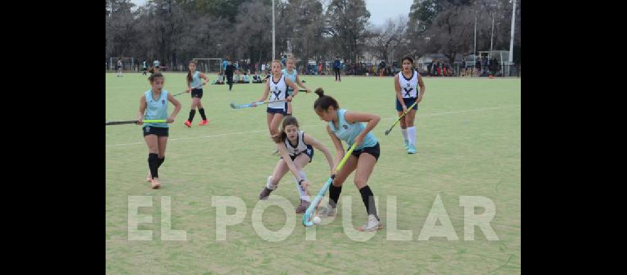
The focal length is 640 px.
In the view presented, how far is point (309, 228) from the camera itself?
259 inches

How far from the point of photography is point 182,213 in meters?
7.19

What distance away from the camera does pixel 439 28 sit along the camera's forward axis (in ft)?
254

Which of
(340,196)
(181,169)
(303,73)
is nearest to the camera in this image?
(340,196)

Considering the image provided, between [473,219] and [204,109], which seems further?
[204,109]

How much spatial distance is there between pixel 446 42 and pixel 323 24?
49.1 ft

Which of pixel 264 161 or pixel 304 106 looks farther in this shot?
pixel 304 106

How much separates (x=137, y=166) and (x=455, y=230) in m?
5.78

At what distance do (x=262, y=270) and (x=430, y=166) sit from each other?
5497 mm

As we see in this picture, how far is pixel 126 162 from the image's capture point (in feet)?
34.9

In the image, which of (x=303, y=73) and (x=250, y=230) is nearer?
(x=250, y=230)

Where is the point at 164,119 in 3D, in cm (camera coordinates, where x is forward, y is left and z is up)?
(891, 209, 25)

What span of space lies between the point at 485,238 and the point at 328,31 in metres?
73.6

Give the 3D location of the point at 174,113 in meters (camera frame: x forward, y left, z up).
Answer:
(9.23, 2.02, 0.36)

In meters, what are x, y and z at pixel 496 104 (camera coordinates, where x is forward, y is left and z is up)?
(23.53, -6.79, 1.23)

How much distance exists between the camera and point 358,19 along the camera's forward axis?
7756 centimetres

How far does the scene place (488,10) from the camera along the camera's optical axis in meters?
76.7

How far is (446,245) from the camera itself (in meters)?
5.94

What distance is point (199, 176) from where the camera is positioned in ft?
30.9

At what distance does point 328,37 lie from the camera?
258 ft

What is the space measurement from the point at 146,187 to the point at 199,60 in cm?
7214

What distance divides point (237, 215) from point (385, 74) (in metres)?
57.0

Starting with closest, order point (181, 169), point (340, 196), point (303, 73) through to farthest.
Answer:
point (340, 196) → point (181, 169) → point (303, 73)
